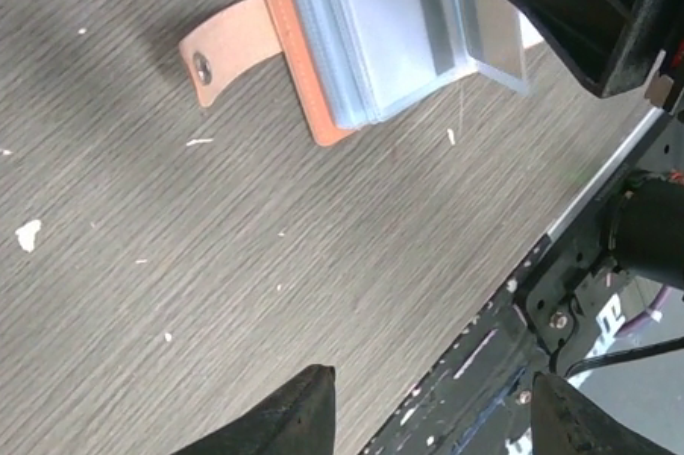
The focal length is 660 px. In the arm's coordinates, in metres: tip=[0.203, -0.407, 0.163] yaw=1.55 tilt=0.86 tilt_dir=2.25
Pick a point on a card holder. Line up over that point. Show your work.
Card holder: pixel (375, 17)
Where the gripper would land: (187, 243)
Error right in the image ≈ 0.076 m
Error up in the image ≈ 0.081 m
Image right, in the arm's axes = (cos(yaw), sin(yaw)) = (cos(1.55), sin(1.55)) = (0.021, 1.000)
Image up, in the arm's axes = (-sin(yaw), cos(yaw)) = (-1.000, 0.021)
Move = error right · image right + error up · image up = 0.076 · (0.021, 1.000) + 0.081 · (-1.000, 0.021) = (-0.079, 0.078) m
Goal = tip + move = (0.203, -0.407) + (-0.079, 0.078) = (0.124, -0.329) m
Length of the move = √((-0.079)² + 0.078²) = 0.111 m
Lined up before the move (within 0.02 m)? 0.111 ≥ 0.02, so no
